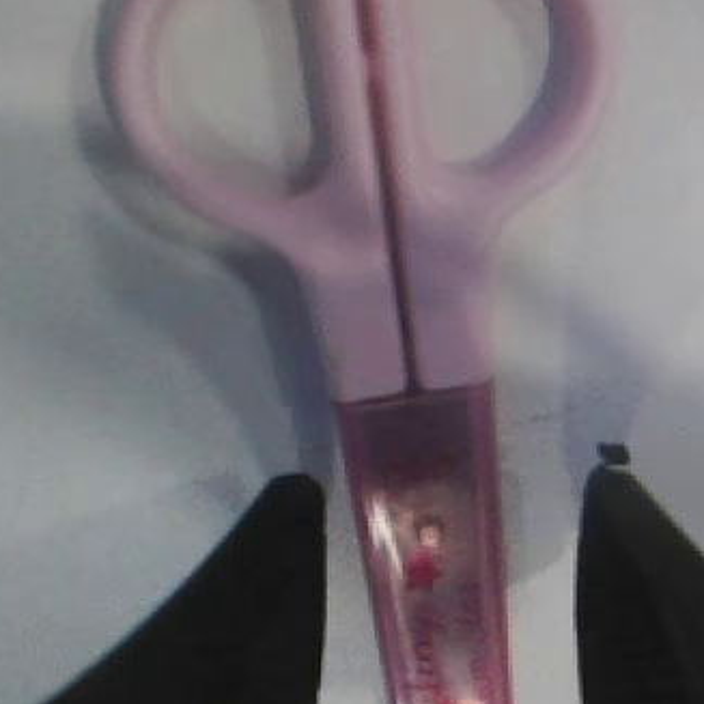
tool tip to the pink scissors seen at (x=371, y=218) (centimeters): 3.9
